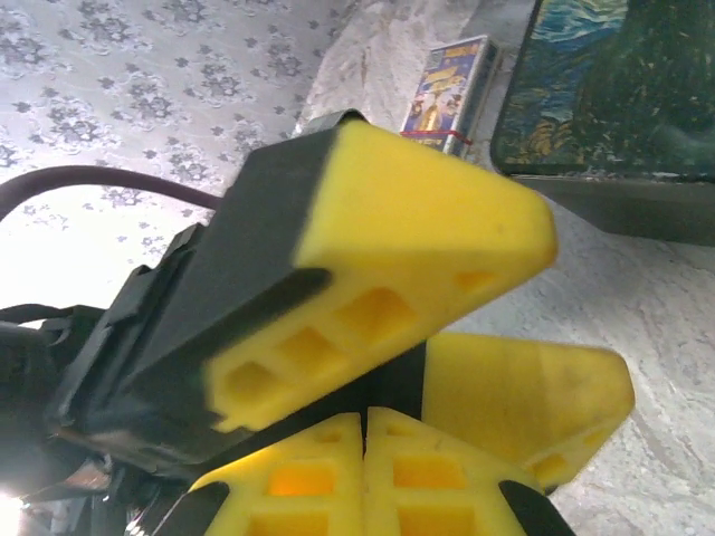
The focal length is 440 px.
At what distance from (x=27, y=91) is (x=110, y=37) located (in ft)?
0.326

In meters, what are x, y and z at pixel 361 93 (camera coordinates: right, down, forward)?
(0.002, -0.176, 0.440)

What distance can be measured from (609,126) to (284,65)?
506mm

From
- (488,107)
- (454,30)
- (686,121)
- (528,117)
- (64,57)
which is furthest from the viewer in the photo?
(64,57)

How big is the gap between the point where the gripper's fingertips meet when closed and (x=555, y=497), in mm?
161

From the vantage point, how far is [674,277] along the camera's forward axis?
187 millimetres

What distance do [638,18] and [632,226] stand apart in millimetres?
82

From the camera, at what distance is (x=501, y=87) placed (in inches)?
11.39

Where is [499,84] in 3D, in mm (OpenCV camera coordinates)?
(94, -123, 291)

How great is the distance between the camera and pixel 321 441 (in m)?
0.077

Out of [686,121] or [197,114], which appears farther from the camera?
[197,114]

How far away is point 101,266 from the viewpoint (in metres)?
0.526

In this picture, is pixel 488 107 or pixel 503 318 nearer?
pixel 503 318

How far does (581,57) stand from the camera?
151mm

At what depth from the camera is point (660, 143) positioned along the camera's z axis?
0.124 meters

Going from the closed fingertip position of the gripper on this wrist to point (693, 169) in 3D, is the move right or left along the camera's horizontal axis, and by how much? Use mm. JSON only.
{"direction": "right", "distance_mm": 88}

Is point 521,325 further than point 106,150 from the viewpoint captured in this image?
No

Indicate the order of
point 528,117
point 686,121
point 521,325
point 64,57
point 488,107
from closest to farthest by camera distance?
1. point 686,121
2. point 528,117
3. point 521,325
4. point 488,107
5. point 64,57

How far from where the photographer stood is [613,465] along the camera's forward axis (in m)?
0.188

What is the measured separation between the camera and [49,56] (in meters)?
0.439

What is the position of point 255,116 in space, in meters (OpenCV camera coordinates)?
(-0.136, -0.196, 0.565)

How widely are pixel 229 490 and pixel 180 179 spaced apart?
543mm

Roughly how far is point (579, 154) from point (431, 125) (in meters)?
0.182

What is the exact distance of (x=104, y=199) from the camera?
19.86 inches

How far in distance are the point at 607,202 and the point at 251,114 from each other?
0.494 metres

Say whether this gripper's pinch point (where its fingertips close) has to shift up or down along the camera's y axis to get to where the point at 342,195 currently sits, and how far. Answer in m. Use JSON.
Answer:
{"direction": "up", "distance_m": 0.045}

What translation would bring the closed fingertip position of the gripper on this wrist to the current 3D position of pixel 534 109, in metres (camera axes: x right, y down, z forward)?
(0.064, -0.094, 0.067)
